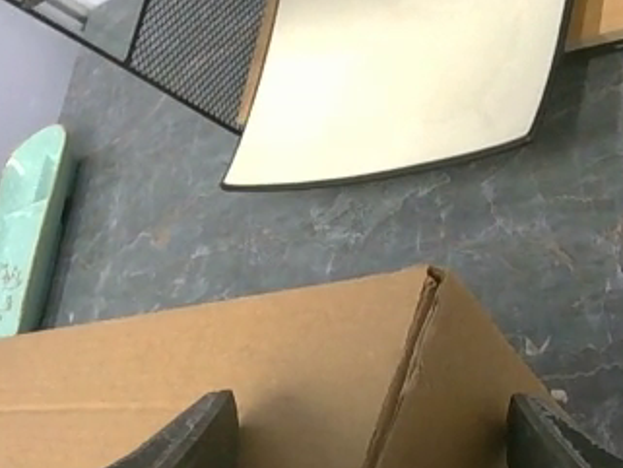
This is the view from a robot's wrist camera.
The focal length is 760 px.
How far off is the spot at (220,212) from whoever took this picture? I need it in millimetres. It's about 524 millimetres away.
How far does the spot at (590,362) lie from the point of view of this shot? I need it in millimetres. Somewhere near 291 millimetres.
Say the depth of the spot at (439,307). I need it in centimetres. I'd say 13.3 centimetres.
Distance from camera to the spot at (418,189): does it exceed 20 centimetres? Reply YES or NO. YES
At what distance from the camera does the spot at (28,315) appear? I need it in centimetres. Around 65.7 centimetres.
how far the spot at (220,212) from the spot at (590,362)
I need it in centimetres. 29.7 centimetres or so.
